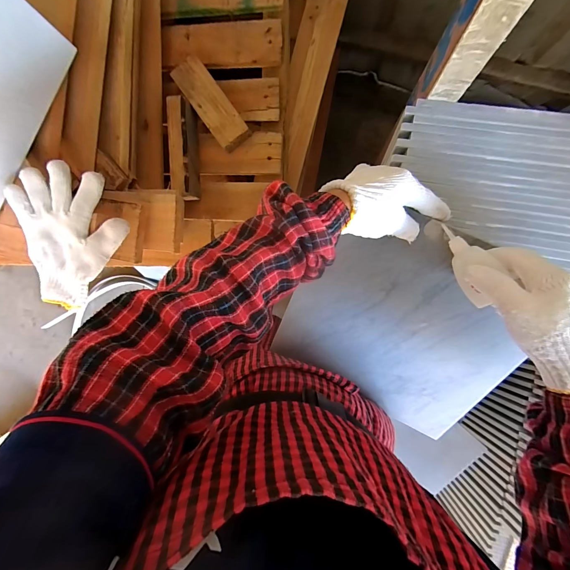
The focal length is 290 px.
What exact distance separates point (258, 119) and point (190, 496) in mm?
606

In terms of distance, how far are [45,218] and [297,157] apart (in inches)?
19.23

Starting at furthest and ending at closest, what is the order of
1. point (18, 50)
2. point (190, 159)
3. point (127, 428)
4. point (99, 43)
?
point (190, 159) > point (99, 43) > point (18, 50) > point (127, 428)

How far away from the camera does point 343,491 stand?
14.2cm

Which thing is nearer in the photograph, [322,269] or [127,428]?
[127,428]

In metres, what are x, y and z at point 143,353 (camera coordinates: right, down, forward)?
(-0.091, 0.044, 0.185)

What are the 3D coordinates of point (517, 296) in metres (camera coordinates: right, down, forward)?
(0.214, 0.011, 0.265)

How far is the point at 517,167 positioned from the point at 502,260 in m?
0.170

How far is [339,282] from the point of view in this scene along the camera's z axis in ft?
1.307

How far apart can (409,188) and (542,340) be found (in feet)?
0.590

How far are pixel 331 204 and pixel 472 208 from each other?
24.7 cm

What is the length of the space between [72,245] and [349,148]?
116.7 centimetres

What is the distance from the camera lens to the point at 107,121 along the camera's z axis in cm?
44.5

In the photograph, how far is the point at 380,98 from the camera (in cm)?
113.8

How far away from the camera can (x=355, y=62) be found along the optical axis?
1.081m

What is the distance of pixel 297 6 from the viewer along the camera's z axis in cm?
65.1

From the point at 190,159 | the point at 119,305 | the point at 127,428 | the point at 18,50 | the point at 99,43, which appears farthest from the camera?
the point at 190,159

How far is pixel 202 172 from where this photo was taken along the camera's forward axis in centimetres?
58.2

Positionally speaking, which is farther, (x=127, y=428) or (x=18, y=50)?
(x=18, y=50)

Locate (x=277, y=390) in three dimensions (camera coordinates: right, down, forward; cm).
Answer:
(-0.8, 12.7, 34.9)

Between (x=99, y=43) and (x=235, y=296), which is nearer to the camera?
(x=235, y=296)

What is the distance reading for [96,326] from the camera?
0.185 meters

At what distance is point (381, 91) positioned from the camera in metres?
1.125
